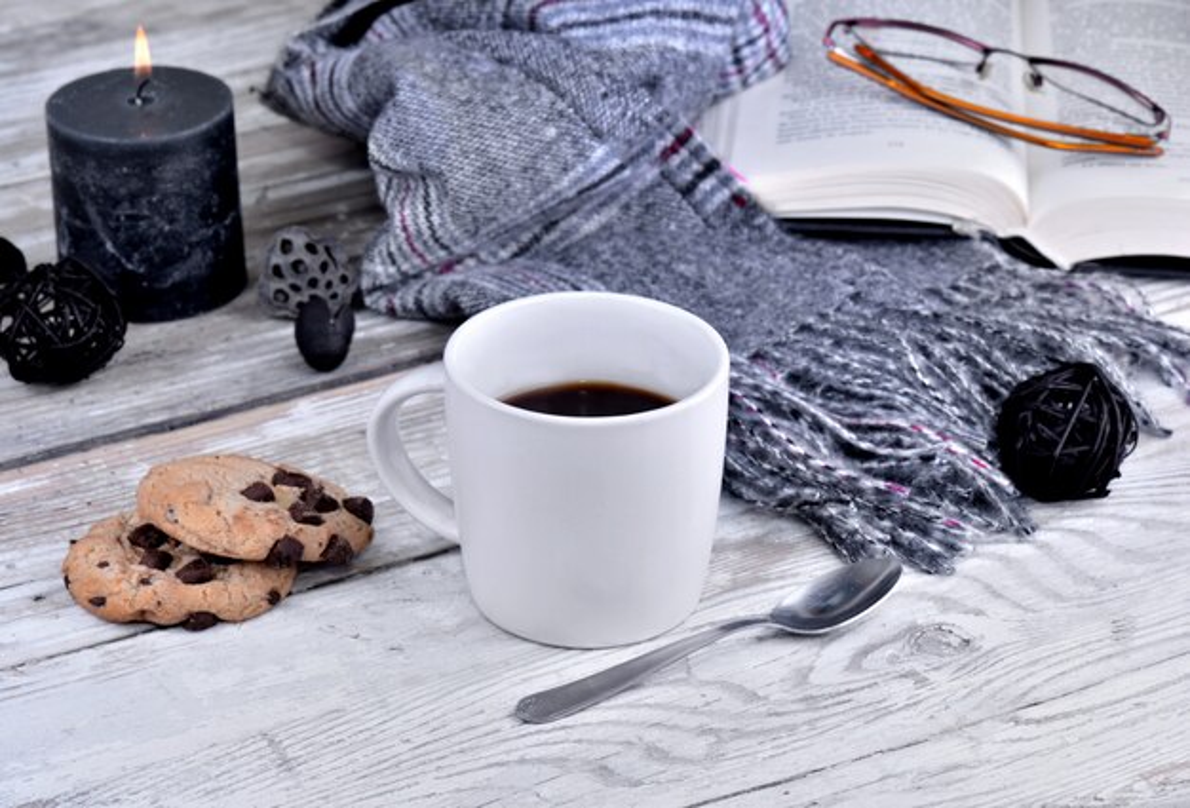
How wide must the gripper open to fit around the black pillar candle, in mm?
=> approx. 66 millimeters
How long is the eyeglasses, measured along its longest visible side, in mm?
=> approx. 141 millimeters
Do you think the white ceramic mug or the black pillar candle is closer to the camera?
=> the white ceramic mug
